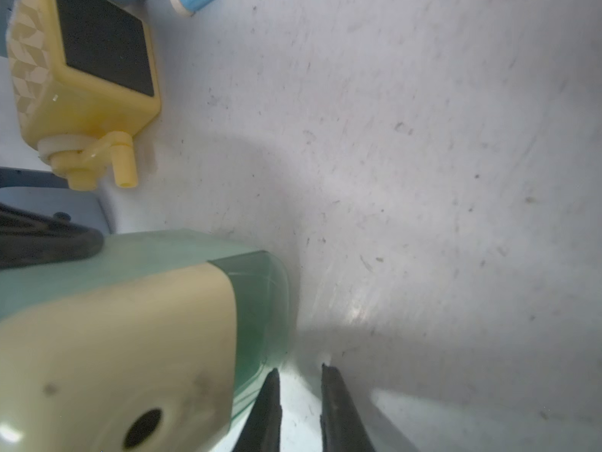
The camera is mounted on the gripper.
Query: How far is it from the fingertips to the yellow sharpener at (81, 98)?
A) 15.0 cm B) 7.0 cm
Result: A
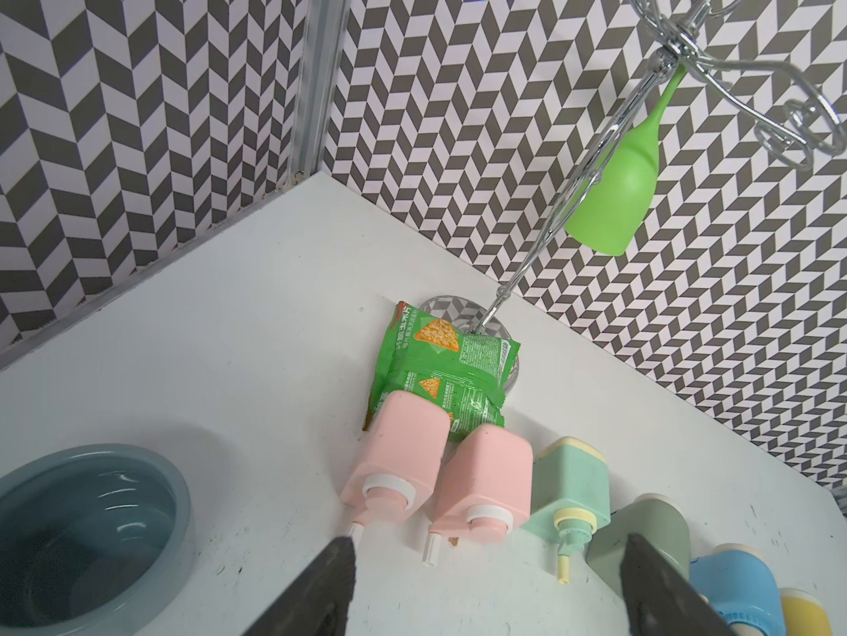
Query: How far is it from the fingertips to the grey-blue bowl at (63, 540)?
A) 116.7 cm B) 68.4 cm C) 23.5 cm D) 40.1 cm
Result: C
